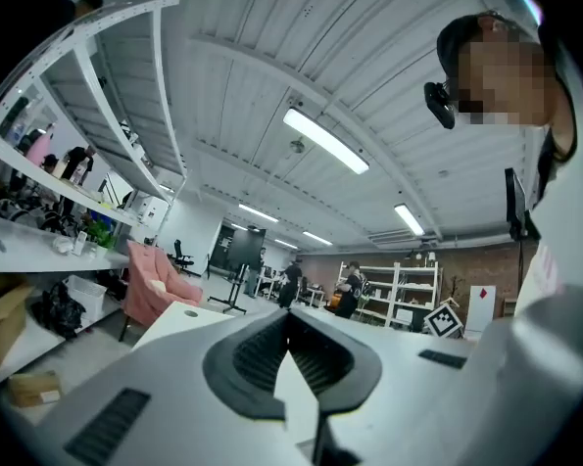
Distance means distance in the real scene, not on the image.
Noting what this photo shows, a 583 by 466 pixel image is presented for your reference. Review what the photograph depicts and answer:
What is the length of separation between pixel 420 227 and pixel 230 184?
15.029ft

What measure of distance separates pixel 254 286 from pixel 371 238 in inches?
154.60

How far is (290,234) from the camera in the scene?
503.7cm

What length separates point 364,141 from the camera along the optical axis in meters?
1.48

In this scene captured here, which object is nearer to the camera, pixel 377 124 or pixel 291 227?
pixel 377 124

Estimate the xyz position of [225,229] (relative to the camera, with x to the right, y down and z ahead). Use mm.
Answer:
(-2255, -127, 4773)

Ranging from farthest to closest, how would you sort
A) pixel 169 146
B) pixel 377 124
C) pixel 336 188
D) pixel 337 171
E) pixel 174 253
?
pixel 174 253, pixel 336 188, pixel 337 171, pixel 377 124, pixel 169 146

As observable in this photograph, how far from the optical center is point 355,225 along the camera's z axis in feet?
12.93

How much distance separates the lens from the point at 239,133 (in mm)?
2061

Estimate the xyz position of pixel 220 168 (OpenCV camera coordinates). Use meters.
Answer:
(-1.636, -1.515, 3.078)

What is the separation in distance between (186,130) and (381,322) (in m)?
6.01

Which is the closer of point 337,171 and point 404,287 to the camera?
point 337,171

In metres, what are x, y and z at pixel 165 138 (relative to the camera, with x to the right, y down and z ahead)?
(-1.182, -0.910, 0.981)

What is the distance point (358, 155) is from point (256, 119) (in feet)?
4.83

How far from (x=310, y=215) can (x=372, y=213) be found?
1719 mm

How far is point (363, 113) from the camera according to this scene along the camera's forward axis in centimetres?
133.7

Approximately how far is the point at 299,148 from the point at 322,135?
0.34 metres

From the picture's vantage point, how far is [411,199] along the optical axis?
232.9 cm

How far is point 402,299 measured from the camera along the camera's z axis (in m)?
3.15

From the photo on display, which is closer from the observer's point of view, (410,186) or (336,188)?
(410,186)

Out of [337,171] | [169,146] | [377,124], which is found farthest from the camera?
[337,171]

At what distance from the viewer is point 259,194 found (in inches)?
151.60

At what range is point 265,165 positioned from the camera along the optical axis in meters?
2.73
